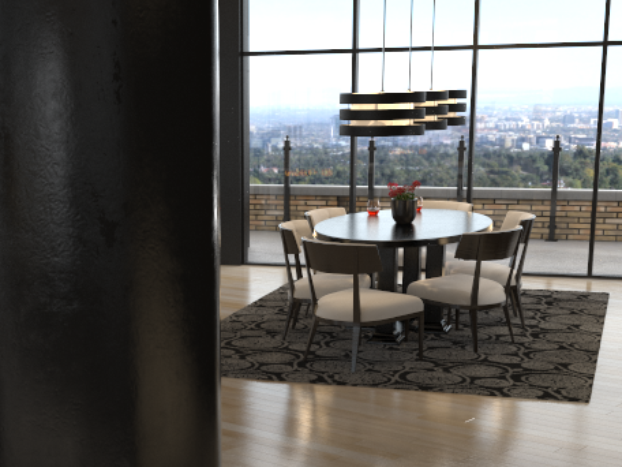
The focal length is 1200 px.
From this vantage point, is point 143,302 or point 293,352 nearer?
point 143,302

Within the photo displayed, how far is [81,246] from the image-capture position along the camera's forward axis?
2.55m

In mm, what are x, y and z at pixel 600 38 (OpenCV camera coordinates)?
(2470, -1639, 11063)

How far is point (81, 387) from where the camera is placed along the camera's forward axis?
2.58 metres

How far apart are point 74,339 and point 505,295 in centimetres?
598

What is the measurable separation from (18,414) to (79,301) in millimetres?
284

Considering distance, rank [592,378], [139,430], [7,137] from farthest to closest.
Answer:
[592,378]
[139,430]
[7,137]

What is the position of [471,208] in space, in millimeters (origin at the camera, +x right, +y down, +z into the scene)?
(1246, -181, 9778)

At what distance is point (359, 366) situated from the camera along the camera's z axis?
24.9 feet

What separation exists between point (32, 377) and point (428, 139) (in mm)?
9230

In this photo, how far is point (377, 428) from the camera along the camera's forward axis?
6258 millimetres

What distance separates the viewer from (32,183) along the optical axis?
2.50 meters

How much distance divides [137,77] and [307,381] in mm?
4823

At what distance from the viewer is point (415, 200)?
8.74 meters

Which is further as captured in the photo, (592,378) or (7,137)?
(592,378)

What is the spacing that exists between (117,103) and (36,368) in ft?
1.93

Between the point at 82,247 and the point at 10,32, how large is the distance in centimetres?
46

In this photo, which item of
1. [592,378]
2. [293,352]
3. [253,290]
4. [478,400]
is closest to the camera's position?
[478,400]

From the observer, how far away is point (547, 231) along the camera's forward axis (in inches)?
447

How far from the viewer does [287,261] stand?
27.2ft

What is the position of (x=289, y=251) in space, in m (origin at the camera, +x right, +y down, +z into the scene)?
(-0.15, 0.13, 8.25)

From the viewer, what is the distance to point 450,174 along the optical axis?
11.5 metres

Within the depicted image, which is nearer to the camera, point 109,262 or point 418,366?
point 109,262
